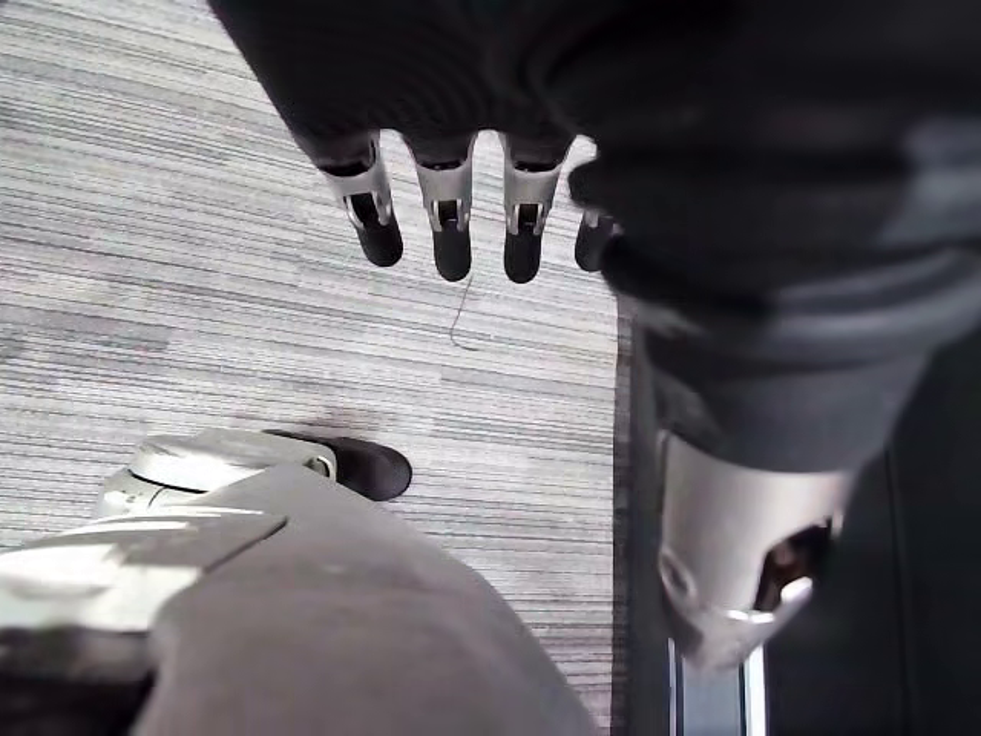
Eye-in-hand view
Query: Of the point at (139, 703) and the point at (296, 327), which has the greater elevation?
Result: The point at (139, 703).
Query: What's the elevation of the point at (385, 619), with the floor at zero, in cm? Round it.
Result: 50 centimetres.
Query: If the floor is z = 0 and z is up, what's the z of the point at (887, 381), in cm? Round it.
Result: 55 centimetres.
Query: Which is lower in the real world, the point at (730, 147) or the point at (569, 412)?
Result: The point at (569, 412).
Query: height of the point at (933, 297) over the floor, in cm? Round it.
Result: 56 centimetres.
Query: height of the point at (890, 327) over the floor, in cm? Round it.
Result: 56 centimetres.
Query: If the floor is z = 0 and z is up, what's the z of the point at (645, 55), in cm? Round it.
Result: 56 centimetres.
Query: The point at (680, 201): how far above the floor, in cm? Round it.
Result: 55 centimetres.
